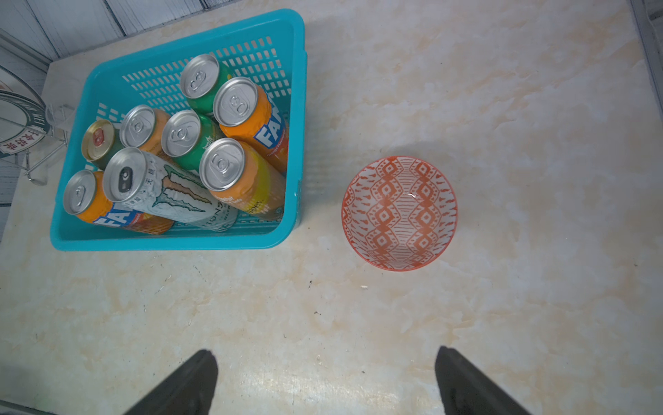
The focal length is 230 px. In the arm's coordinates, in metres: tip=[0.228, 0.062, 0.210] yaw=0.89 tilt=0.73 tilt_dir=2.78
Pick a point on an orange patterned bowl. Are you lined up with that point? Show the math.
Orange patterned bowl: at (399, 209)
Where the gripper would land, going straight down: (372, 302)
Offset right in the image ≈ 0.037 m
Offset up in the image ≈ 0.102 m
Image right, in the arm's axes = (cos(yaw), sin(yaw)) = (cos(0.89), sin(0.89)) = (0.629, 0.777)
Image up, in the arm's axes = (-sin(yaw), cos(yaw)) = (-0.777, 0.629)
Move = offset right * image right + offset up * image up = 0.037 * (0.629, 0.777) + 0.102 * (-0.777, 0.629) = (-0.056, 0.093) m
New position = tip + move = (0.228, 0.062) + (-0.056, 0.093) = (0.172, 0.155) m
Length of the move = sqrt((-0.056)^2 + 0.093^2) = 0.109 m
Lined up (within 0.02 m)? 0.109 >= 0.02, so no
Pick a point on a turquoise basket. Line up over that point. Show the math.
Turquoise basket: at (259, 45)
Where the gripper would land, going straight down: (372, 302)
Offset right in the image ≈ -0.126 m
Offset up in the image ≈ 0.297 m
Image right, in the arm's axes = (cos(yaw), sin(yaw)) = (cos(0.89), sin(0.89)) = (0.629, 0.777)
Image up, in the arm's axes = (-sin(yaw), cos(yaw)) = (-0.777, 0.629)
Move = offset right * image right + offset up * image up = -0.126 * (0.629, 0.777) + 0.297 * (-0.777, 0.629) = (-0.310, 0.089) m
New position = tip + move = (0.228, 0.062) + (-0.310, 0.089) = (-0.082, 0.151) m
Length of the move = sqrt((-0.310)^2 + 0.089^2) = 0.323 m
Already lined up (within 0.02 m)? 0.323 >= 0.02, so no
